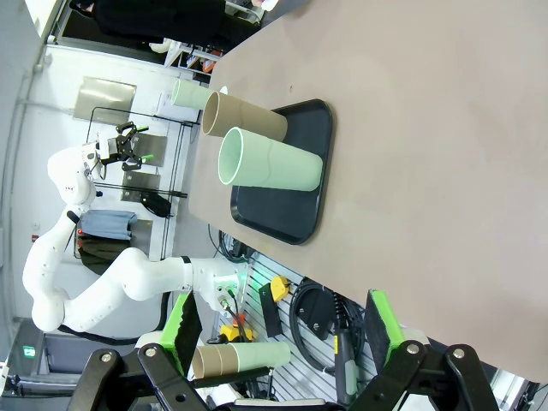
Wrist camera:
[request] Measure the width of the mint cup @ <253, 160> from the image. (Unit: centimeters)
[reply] Roughly 7.1 cm
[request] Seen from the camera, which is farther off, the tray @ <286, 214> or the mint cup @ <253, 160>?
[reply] The tray
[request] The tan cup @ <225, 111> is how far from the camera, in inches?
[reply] Roughly 20.9 in
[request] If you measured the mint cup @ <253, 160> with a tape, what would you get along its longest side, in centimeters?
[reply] Roughly 16.9 cm
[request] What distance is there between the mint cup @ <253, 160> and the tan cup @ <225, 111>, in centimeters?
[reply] Roughly 16.0 cm
